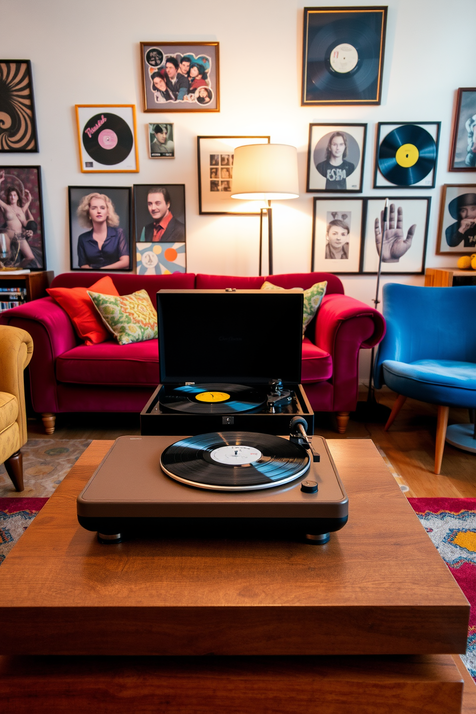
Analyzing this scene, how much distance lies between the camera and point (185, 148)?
3.25 m

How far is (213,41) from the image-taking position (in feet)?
10.2

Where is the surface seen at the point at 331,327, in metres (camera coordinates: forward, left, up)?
(2.60, -0.50, 0.16)

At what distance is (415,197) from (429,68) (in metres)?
0.79

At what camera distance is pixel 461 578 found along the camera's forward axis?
1.48 m

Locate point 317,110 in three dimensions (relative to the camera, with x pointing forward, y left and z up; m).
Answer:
(3.20, -0.52, 1.62)

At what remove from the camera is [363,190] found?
3.29m

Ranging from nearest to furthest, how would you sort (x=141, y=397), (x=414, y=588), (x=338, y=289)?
(x=414, y=588)
(x=141, y=397)
(x=338, y=289)

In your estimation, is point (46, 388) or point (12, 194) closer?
point (46, 388)

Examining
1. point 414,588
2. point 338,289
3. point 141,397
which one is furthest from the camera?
point 338,289

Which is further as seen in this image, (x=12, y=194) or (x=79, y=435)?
(x=12, y=194)

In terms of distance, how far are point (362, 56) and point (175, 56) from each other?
1.19m

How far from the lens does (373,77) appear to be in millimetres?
3133

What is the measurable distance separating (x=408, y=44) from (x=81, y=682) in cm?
367

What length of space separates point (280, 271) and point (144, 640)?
114 inches

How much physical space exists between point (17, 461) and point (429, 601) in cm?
177

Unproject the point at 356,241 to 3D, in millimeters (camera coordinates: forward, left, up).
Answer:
(3350, -814, 794)

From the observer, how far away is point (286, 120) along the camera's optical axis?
10.5ft

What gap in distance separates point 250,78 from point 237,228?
0.94 meters

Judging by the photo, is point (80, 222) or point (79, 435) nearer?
point (79, 435)

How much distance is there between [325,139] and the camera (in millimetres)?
3230

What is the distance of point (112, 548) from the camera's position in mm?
871

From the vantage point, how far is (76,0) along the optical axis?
3.06 meters
